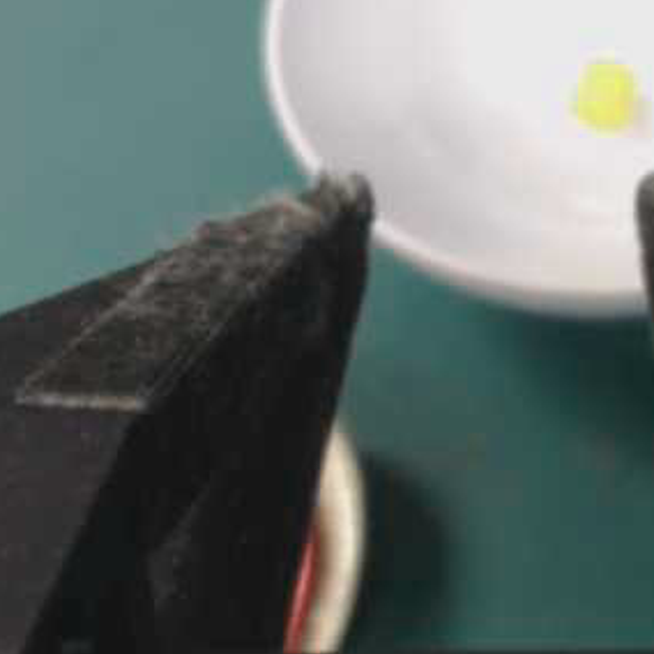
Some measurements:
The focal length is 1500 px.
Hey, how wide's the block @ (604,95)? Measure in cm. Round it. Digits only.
2
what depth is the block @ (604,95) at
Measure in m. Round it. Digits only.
0.38
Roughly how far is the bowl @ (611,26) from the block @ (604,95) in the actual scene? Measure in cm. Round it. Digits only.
3
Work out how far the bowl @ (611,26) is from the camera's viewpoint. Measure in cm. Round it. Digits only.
40
